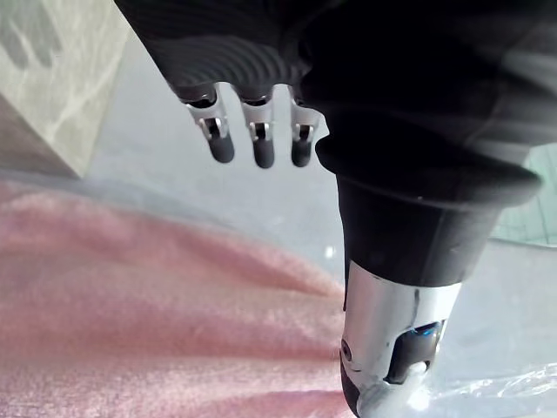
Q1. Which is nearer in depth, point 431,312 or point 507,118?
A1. Point 507,118

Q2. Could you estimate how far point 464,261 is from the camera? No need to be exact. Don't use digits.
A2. Six centimetres

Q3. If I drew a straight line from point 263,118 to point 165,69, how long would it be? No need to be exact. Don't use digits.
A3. Eight centimetres

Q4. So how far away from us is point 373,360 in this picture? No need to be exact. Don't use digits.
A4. Eight centimetres

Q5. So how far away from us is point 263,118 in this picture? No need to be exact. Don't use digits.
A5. Sixteen centimetres

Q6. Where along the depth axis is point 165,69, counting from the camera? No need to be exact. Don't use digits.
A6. Eight centimetres

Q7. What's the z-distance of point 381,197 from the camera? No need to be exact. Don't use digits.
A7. Six centimetres

